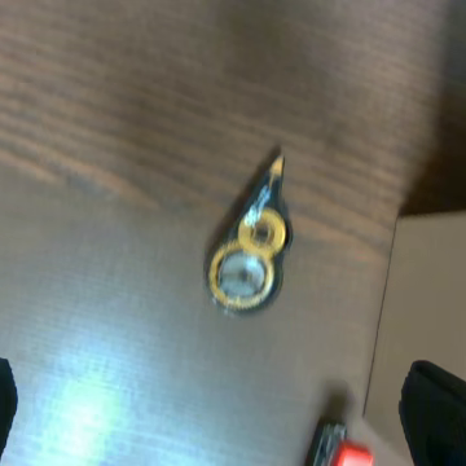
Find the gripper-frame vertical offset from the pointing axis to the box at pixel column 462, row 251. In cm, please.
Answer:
The gripper should go 2.9 cm down.
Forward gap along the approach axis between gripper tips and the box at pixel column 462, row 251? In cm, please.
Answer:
Estimated 11.5 cm.
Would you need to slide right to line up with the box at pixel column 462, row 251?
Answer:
Yes
